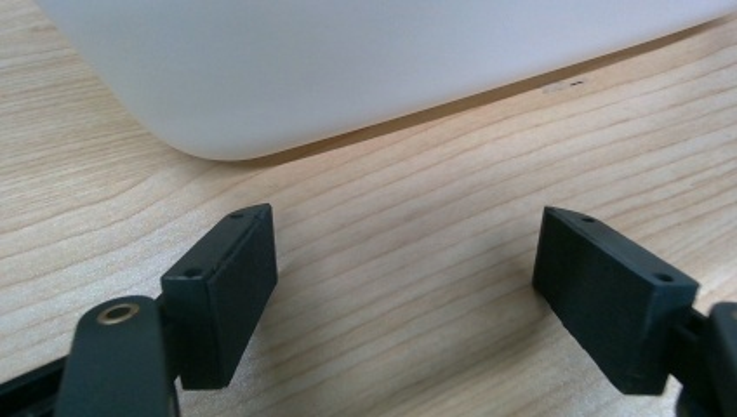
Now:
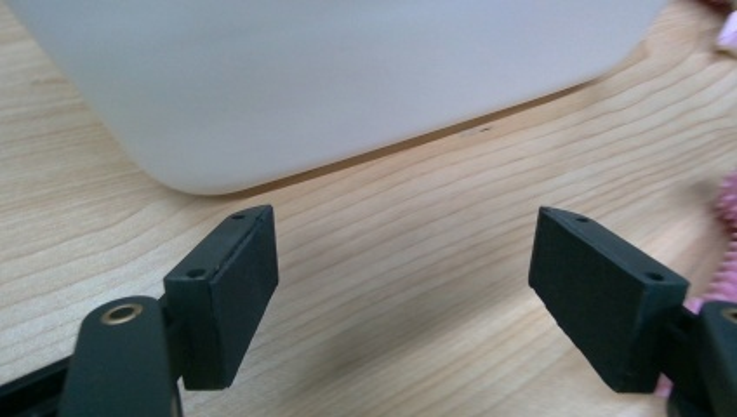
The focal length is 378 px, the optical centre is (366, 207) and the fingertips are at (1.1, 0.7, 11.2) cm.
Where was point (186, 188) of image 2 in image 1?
[201, 154]
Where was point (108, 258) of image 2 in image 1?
[106, 237]
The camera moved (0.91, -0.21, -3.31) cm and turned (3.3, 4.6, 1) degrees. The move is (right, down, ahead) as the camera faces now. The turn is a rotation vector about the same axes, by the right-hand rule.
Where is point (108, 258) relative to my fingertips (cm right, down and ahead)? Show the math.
Same point in image 1: (106, 237)
Lens distortion: small
Without the rotation = (106, 237) rotated by (-3.3, -4.6, -1) degrees = (57, 267)
Disparity in x = 57 - 108 = -51 px
Pixels from centre = 57 - 366 = -309 px
Depth = (focal length * move right - pixels from centre * move ahead) / disparity = (378 * 0.91 - (-309) * (-3.31)) / (-51) = (343.98 - 1022.79) / (-51) = -678.81 / (-51) = 13.3 cm
Right of the camera = (x - centre x) * depth / focal length = (108 - 366) * 13.3 / 378 = -9.1 cm
Down from the camera = (y - centre y) * depth / focal length = (258 - 207) * 13.3 / 378 = 1.8 cm
Offset = (right, down, depth) - fingertips = (-9.1, 1.8, 13.3) - (1.1, 0.7, 11.2) = (-10.2, 1.1, 2.1) cm
Between the fingers? no
